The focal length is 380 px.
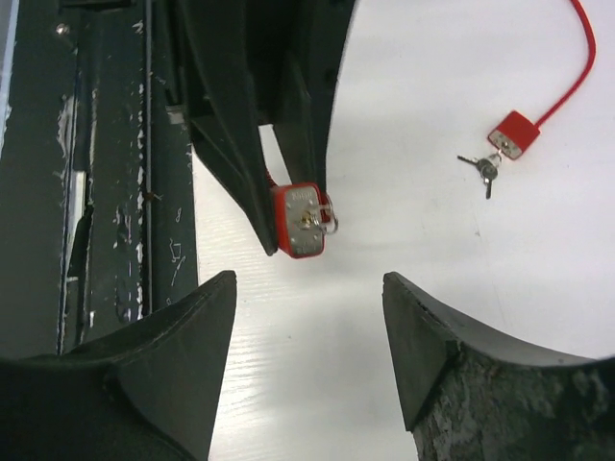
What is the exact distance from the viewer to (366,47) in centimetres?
38.0

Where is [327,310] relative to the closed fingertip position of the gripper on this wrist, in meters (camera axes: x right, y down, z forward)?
(0.013, 0.041, 0.146)

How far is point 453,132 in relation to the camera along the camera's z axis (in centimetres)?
35.2

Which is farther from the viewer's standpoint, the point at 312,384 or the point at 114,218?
the point at 114,218

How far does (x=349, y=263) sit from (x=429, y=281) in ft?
0.218

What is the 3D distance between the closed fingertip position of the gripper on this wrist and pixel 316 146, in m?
0.067

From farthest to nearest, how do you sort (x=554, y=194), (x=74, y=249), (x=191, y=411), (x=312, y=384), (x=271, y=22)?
(x=554, y=194) → (x=74, y=249) → (x=312, y=384) → (x=271, y=22) → (x=191, y=411)

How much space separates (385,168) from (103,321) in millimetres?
263

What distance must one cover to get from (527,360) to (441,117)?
334mm

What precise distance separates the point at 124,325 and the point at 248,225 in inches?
4.80

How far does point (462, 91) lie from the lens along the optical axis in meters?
0.367

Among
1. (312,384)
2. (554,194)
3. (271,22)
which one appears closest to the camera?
(271,22)

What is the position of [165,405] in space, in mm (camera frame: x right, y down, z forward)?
(-31, 36, 79)

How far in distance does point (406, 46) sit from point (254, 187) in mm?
298

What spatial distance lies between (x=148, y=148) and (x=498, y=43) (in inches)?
14.45

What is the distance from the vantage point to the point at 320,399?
27.5 centimetres

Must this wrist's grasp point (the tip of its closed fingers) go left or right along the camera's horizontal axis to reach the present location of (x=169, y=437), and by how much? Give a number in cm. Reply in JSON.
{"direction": "left", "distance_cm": 3.0}

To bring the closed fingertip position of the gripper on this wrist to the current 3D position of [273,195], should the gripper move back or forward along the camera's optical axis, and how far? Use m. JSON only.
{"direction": "forward", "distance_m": 0.027}

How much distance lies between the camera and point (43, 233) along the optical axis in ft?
0.988

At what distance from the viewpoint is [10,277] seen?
0.950 feet

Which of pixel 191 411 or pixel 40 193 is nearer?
pixel 191 411

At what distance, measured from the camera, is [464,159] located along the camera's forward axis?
0.341 meters

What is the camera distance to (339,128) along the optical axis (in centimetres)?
34.9

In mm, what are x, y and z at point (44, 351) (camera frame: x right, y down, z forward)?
(-196, 86, 274)

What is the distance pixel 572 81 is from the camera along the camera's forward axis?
1.233 feet

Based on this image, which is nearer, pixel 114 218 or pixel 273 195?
pixel 273 195

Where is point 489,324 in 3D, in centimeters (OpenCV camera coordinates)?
(14.2, 7.1, 29.7)
